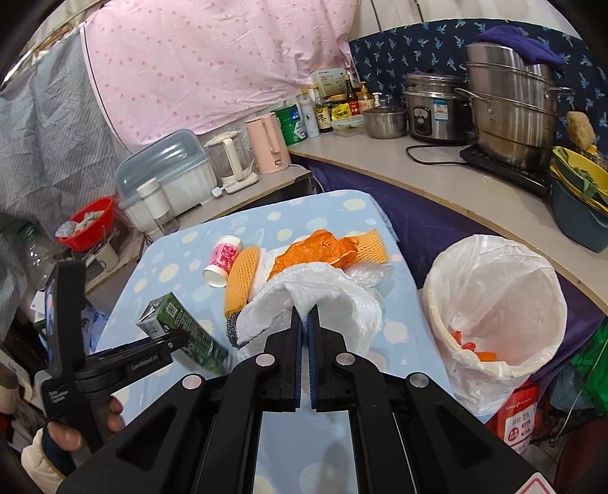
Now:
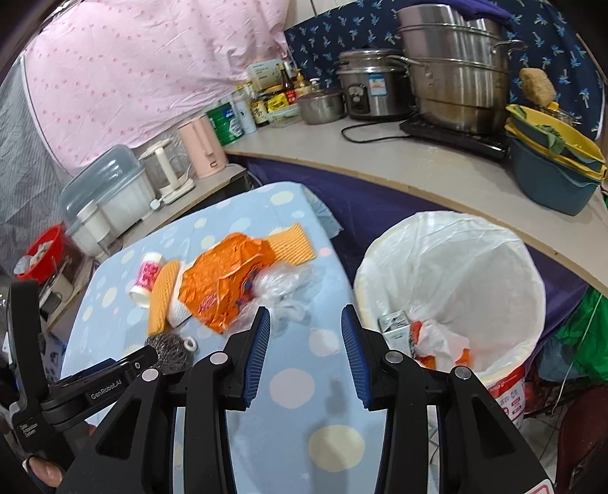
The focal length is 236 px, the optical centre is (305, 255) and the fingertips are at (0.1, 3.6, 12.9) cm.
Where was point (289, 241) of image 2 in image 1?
[368, 244]
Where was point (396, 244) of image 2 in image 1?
[456, 259]
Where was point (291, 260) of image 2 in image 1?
[371, 260]
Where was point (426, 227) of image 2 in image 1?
[480, 247]
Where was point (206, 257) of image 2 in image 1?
[296, 247]
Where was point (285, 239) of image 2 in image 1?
[364, 242]
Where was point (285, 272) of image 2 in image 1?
[372, 269]
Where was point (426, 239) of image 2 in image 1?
[478, 257]
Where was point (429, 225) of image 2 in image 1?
[482, 246]
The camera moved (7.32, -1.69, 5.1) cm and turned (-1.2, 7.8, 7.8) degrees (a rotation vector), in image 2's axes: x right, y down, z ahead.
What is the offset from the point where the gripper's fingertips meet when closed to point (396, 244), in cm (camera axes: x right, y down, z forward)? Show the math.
Same point in image 1: (456, 259)
Lens distortion: too large to triangulate
Depth ≈ 30.9 cm
Right of the camera ≈ 12.5 cm
Down from the camera ≈ -1.5 cm
Offset = (right, down, depth) − fingertips = (12.5, -1.5, 30.9) − (0.1, 3.6, 12.9) = (12.4, -5.1, 18.0) cm
Is that point where the fingertips would close? no
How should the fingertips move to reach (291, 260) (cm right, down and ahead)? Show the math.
Same point in image 1: (371, 260)
Lens distortion: small
Corrected for the turn = (371, 260) rotated by (1.2, -7.8, -7.8) degrees = (337, 248)
Disparity in x = 337 − 291 = 46 px
Pixels from centre = 337 − 305 = 32 px
Depth = (focal length × move right − pixels from centre × move ahead) / disparity = (236 × 7.32 − 32 × 5.1) / 46 = (1727.52 − 163.2) / 46 = 1564.32 / 46 = 34.0 cm
Right of the camera = (x − centre x) × depth / focal length = (291 − 305) × 34.0 / 236 = -2.0 cm
Down from the camera = (y − centre y) × depth / focal length = (260 − 255) × 34.0 / 236 = 0.7 cm
Offset = (right, down, depth) − fingertips = (-2.0, 0.7, 34.0) − (0.1, 3.6, 12.9) = (-2.1, -2.9, 21.1) cm
Is that point where the fingertips would close? no
